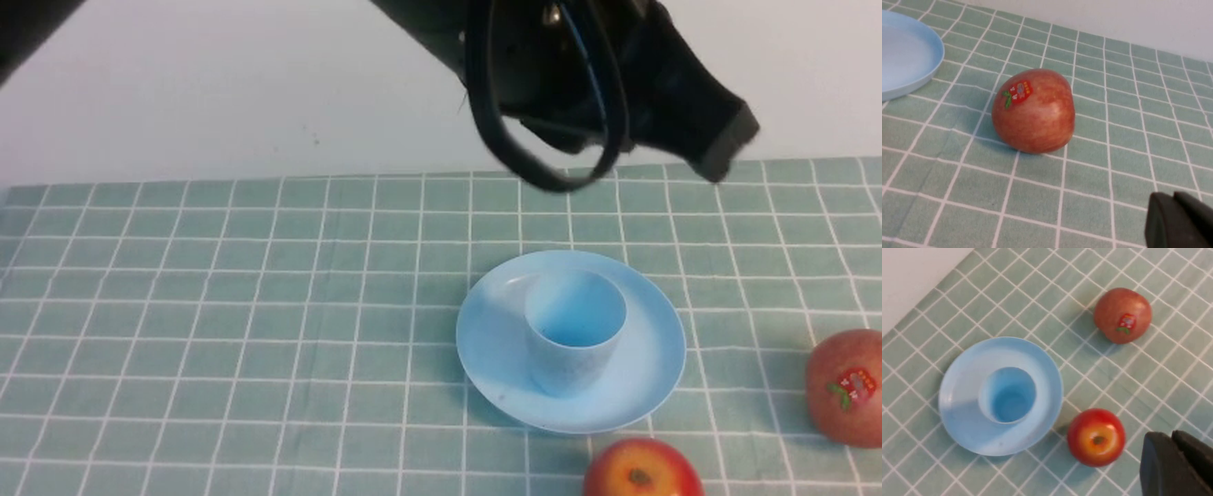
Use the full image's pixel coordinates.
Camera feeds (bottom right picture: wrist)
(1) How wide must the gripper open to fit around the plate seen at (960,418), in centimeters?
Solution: Probably around 19.2 centimeters.
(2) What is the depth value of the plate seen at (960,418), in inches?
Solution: Somewhere near 19.0 inches.
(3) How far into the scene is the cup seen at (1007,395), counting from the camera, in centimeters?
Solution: I'd say 47.3 centimeters.
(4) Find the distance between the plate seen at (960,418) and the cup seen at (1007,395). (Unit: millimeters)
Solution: Around 82 millimeters.
